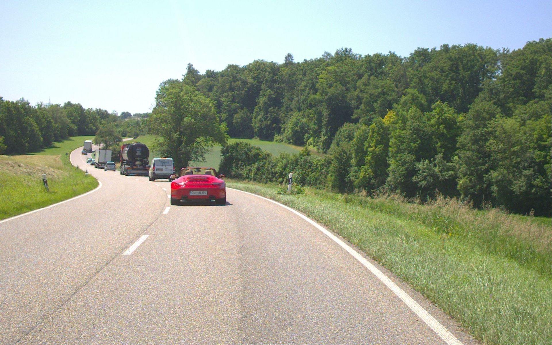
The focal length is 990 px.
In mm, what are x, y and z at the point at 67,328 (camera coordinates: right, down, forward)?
(-1836, 1409, 8764)

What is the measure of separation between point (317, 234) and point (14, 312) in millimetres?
10736

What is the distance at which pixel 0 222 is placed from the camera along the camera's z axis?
23.6 m

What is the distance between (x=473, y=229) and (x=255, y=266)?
36.4 feet

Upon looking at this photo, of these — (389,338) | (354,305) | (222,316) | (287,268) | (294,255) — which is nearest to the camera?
(389,338)

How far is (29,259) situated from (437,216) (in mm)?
13991

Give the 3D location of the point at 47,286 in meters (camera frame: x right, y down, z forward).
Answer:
(-2.70, 1.39, 11.74)

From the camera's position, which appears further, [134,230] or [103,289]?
[134,230]

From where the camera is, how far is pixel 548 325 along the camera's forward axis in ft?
27.2

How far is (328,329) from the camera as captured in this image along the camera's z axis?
8828 millimetres

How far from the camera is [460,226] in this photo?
23886 mm

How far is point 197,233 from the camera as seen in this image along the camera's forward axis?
20064 mm

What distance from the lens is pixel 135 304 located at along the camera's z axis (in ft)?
33.5

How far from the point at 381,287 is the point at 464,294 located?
1.75m

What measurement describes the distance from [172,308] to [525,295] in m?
3.69

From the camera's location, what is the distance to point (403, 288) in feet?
38.2

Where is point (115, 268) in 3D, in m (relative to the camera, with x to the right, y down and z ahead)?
(-2.19, 1.36, 13.64)

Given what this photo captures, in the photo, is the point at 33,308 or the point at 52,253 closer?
the point at 33,308

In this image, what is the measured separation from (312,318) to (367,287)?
237cm

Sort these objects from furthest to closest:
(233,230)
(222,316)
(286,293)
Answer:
(233,230) > (286,293) > (222,316)

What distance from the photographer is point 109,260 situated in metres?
14.7

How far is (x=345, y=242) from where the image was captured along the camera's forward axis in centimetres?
1804

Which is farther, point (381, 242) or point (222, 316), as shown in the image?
point (381, 242)
